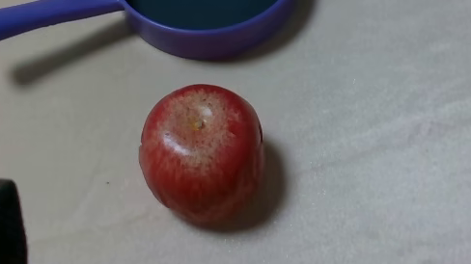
(1) Check whether the width of the red apple at <203, 151> is under 10 cm. (Y/N)
Solution: Y
